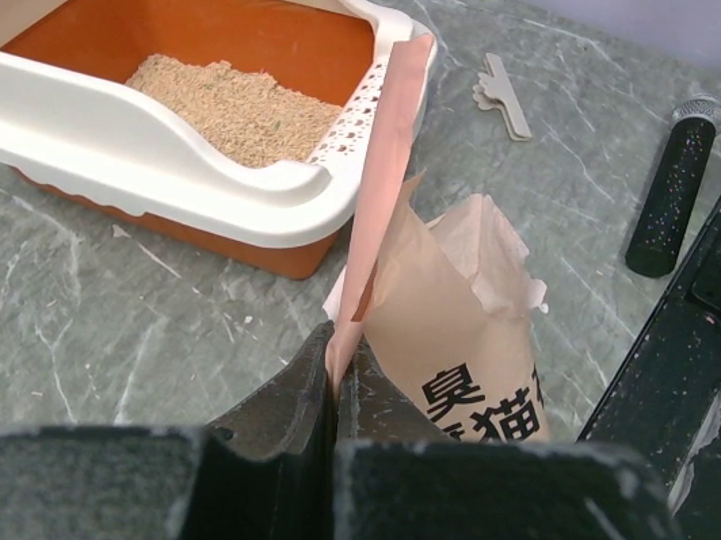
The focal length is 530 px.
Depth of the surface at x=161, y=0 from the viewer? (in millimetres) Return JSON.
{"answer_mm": 573}

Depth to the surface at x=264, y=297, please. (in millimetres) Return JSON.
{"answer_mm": 450}

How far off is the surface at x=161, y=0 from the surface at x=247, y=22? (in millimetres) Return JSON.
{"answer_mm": 106}

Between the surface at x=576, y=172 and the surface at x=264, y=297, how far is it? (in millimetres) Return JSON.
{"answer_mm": 333}

